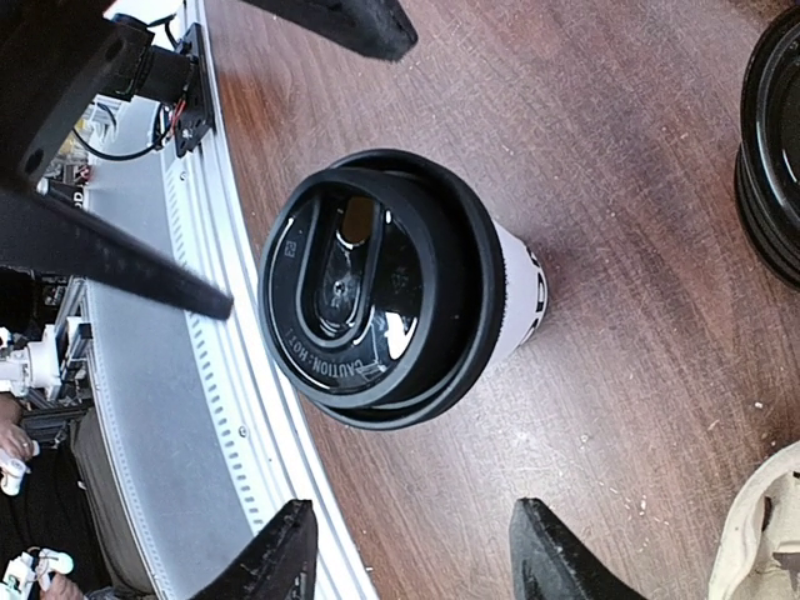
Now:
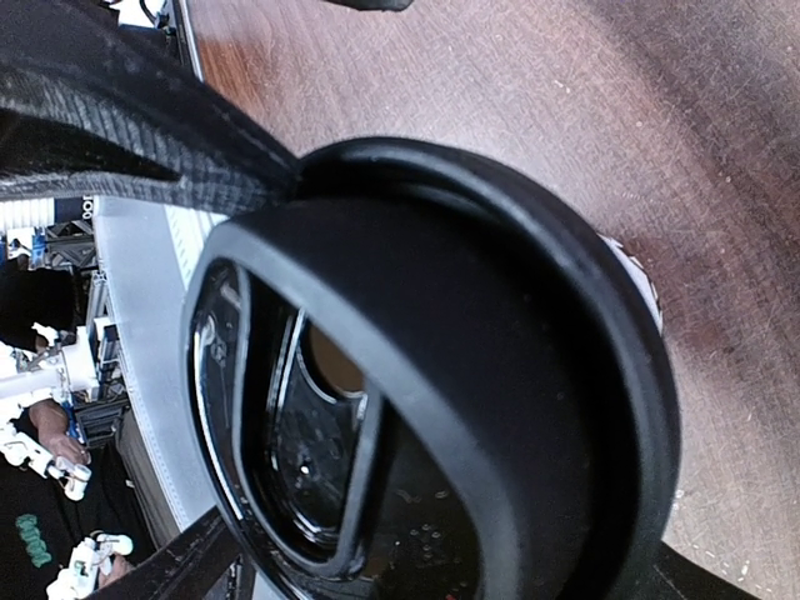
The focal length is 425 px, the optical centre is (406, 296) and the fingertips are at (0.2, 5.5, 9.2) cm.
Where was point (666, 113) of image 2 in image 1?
[575, 171]
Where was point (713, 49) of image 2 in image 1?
[611, 129]
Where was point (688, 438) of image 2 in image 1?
[587, 393]
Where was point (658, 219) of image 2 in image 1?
[564, 240]
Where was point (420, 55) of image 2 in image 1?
[411, 118]
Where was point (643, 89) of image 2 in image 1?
[561, 155]
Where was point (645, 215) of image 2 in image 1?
[556, 237]
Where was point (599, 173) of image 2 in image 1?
[527, 209]
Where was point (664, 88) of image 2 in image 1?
[575, 154]
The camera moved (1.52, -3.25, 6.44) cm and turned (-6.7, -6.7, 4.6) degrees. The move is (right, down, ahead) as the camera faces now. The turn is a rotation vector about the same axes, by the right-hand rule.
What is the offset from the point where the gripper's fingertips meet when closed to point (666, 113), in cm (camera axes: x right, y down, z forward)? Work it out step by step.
Same point in image 1: (575, 171)
Lens distortion: too large to triangulate
Estimated depth ≈ 11.3 cm
Right of the camera ≈ 8.6 cm
Down from the camera ≈ -6.1 cm
Offset = (right, down, depth) - fingertips = (8.6, -6.1, 11.3) - (0.2, 5.5, 9.2) = (8.4, -11.6, 2.1) cm
Between the fingers? no
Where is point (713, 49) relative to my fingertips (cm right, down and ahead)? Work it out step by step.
Same point in image 1: (611, 129)
Lens distortion: too large to triangulate
Estimated depth ≈ 9.7 cm
Right of the camera ≈ 10.0 cm
Down from the camera ≈ -8.1 cm
Offset = (right, down, depth) - fingertips = (10.0, -8.1, 9.7) - (0.2, 5.5, 9.2) = (9.8, -13.6, 0.5) cm
Between the fingers? no
